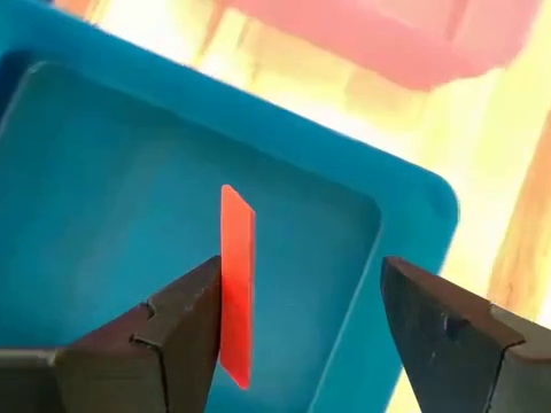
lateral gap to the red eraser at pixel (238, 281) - left by 2 centimetres
